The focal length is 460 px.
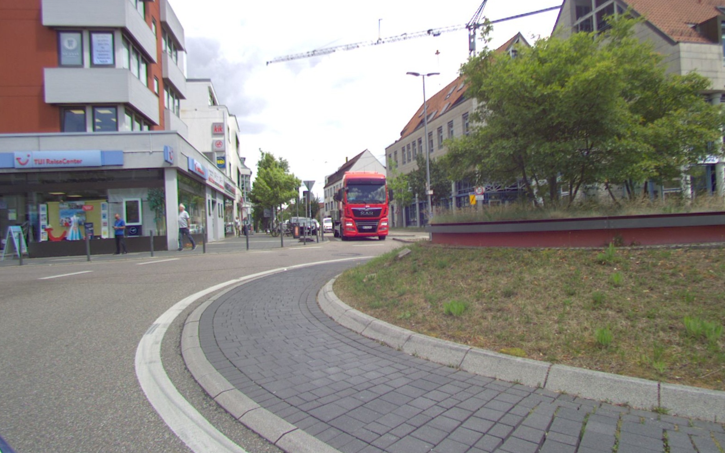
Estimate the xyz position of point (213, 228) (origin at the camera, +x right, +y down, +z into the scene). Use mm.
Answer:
(-10227, 123, 31813)

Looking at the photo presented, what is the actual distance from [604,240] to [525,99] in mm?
2233

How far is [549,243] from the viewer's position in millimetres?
6856

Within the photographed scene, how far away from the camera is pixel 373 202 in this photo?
25.1 m

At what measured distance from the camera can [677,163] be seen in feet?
25.2

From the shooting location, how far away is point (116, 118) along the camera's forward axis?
22.4 metres

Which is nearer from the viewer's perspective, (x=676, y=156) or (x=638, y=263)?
(x=638, y=263)

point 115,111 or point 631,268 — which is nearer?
point 631,268

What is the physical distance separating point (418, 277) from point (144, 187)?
54.0ft

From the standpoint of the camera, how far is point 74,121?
25.4m

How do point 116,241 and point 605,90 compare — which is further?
point 116,241

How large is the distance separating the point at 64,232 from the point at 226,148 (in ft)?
78.5

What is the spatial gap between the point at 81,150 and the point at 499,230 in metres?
18.6

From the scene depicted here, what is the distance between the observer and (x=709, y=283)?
4840 mm

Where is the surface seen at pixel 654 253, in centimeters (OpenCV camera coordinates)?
(365, 33, 583)

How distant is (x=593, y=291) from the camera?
16.7 feet

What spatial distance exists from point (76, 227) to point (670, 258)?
21152 mm

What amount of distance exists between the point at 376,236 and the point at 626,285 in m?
20.3

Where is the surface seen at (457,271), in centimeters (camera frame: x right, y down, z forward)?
(136, 62, 665)

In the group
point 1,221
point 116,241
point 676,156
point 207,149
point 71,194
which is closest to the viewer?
point 676,156

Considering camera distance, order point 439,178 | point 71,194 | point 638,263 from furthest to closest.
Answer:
point 439,178 > point 71,194 > point 638,263

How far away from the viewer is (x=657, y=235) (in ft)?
20.6

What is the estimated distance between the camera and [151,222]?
20424 millimetres
